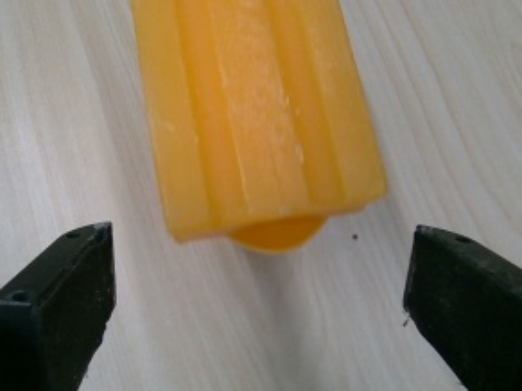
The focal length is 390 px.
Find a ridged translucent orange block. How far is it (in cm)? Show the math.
Position in the image: (268, 156)
Edge pixels: (152, 134), (365, 101)
Size in the image = sqrt((365 - 152)^2 + (134 - 101)^2) = 216 px
Real size ≈ 7.2 cm
Distance = focal length * real size / size in the image = 390 * 7.2 / 216 = 13.0 cm
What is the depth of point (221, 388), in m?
0.189
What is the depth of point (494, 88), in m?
0.217
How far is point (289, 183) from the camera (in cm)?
12.6
